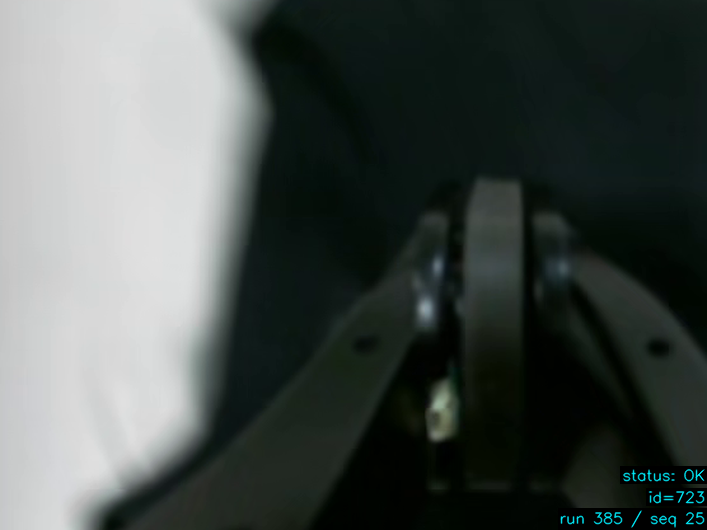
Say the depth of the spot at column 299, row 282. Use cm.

~24 centimetres

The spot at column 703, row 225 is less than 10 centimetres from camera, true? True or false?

False

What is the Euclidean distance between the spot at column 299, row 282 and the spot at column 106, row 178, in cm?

~9 centimetres

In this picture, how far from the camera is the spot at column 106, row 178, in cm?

~28 centimetres

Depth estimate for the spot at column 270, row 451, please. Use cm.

~7 centimetres

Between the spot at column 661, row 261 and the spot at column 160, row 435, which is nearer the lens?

The spot at column 661, row 261

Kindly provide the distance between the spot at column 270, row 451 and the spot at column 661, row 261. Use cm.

~14 centimetres

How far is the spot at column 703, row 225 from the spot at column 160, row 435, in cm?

~21 centimetres

